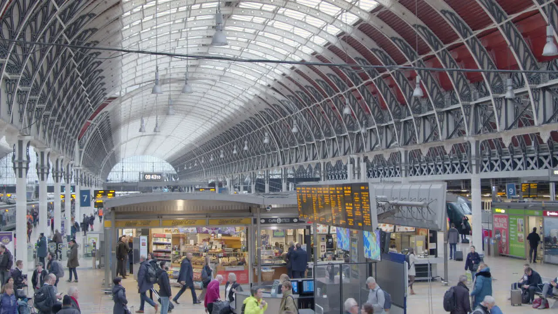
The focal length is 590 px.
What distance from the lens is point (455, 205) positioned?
41906 mm

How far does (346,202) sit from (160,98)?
57058mm

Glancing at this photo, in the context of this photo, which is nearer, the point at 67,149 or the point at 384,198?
the point at 384,198

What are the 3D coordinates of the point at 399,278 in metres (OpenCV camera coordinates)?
(3.11, 3.15, 15.23)

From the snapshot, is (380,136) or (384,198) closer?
(384,198)

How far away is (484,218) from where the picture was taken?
4584cm

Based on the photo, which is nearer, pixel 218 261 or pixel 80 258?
pixel 218 261

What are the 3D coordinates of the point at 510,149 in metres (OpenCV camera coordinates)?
(19.22, -0.63, 48.75)

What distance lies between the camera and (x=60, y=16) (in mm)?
26141

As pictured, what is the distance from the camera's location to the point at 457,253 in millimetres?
28719

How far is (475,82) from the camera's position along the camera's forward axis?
33531 mm

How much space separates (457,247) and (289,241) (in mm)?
19426

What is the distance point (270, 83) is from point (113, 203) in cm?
3454

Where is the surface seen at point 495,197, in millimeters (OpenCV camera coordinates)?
(13521, 2551, 36781)

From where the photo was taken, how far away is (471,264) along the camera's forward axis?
22594 millimetres

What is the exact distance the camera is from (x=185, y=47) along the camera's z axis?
1825 inches

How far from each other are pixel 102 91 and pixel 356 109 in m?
21.5

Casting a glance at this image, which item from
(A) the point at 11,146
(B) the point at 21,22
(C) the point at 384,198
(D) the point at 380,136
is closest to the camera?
(C) the point at 384,198

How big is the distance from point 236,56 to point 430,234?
28.0 m

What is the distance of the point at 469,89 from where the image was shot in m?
33.1

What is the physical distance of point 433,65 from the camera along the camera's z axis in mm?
35969

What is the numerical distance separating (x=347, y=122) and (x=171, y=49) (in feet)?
51.2

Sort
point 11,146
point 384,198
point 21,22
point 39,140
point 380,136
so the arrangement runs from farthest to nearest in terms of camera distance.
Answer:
point 380,136, point 39,140, point 11,146, point 21,22, point 384,198
